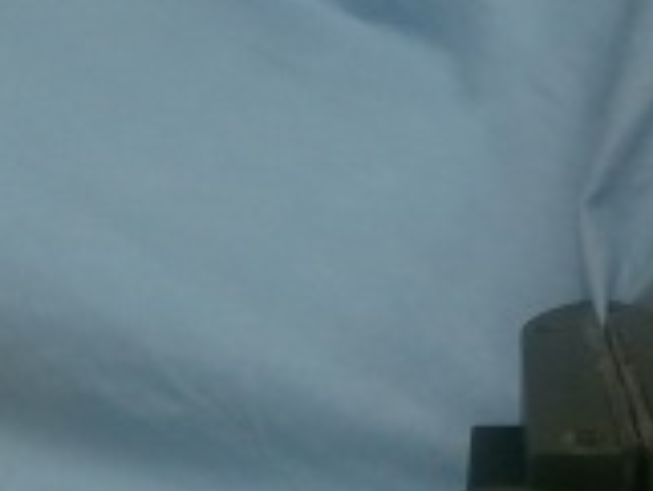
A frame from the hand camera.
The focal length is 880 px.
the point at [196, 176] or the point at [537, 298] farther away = point at [196, 176]
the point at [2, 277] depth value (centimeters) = 21.3
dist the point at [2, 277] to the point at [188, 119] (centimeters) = 5.7
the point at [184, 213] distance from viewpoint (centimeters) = 21.7
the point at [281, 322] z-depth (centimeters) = 19.4
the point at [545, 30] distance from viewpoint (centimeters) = 21.3
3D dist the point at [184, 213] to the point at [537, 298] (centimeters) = 8.6
